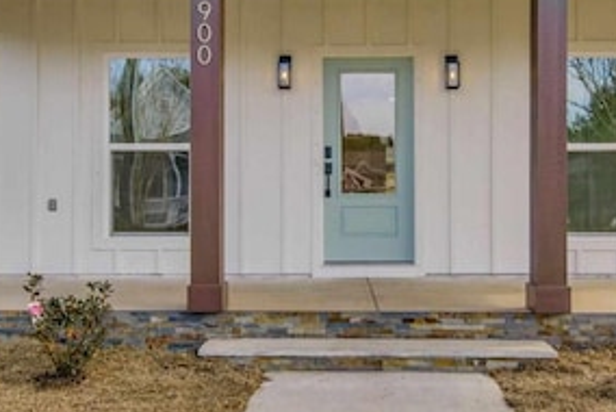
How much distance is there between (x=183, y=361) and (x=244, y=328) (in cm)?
55

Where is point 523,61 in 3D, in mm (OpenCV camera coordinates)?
(2144, -1422, 7187)

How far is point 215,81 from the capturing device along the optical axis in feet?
18.0

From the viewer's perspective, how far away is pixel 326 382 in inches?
176

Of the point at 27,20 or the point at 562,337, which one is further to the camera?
the point at 27,20

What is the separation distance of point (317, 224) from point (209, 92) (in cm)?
218

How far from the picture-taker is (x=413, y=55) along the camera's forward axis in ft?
23.8

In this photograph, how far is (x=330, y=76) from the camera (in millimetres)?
7346

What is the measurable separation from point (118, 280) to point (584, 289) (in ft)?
14.2

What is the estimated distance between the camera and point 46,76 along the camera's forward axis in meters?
7.49

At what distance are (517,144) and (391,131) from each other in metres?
1.25

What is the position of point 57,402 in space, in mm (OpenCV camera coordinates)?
(-1411, 1116, 4187)

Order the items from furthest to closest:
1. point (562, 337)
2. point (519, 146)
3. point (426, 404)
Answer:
point (519, 146)
point (562, 337)
point (426, 404)

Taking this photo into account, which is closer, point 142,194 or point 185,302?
point 185,302

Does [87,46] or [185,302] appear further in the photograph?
[87,46]

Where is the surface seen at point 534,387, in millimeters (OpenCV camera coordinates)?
(1374, 1096, 4309)

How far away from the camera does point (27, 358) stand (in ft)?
16.6

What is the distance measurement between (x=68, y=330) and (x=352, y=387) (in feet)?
5.91

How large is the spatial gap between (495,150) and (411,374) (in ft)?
10.4

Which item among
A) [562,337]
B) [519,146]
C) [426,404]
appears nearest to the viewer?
[426,404]

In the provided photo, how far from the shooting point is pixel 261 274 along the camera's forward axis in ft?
23.7

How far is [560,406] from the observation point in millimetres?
3912

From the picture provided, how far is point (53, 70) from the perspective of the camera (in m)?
7.50
